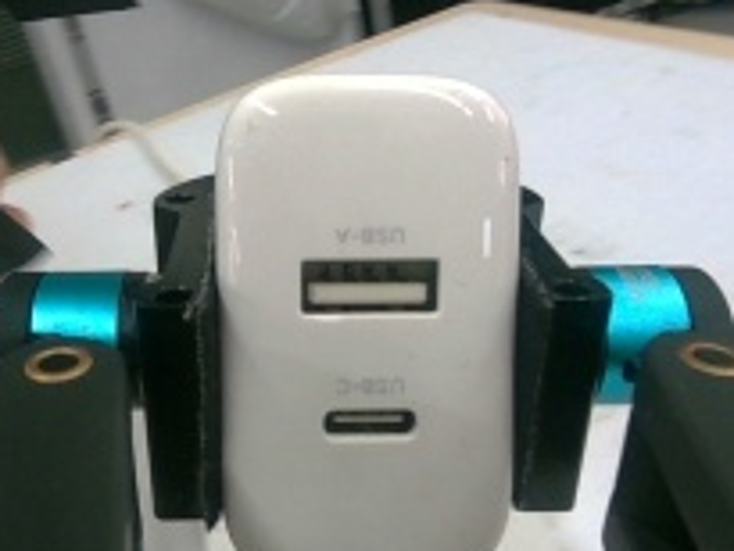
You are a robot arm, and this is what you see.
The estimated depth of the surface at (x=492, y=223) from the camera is 3.5 inches.
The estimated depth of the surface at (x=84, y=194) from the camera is 20.4 inches.
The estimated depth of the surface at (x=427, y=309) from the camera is 3.5 inches.
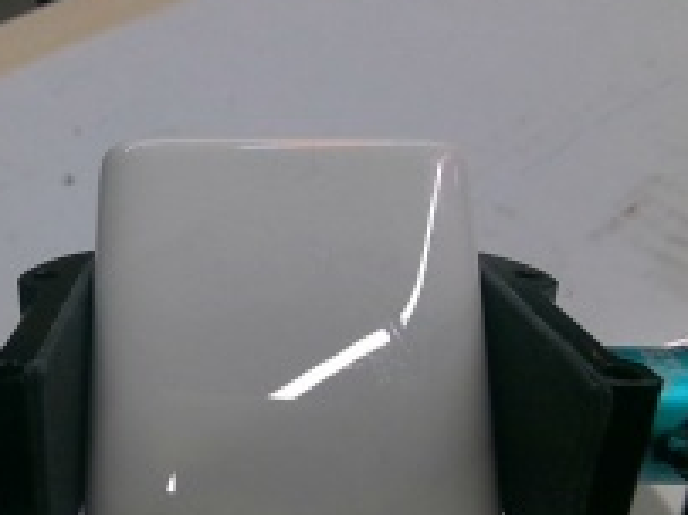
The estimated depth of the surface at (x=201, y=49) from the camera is 14.4 inches.
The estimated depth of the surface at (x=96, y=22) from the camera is 15.1 inches.
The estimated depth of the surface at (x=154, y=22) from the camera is 14.9 inches.
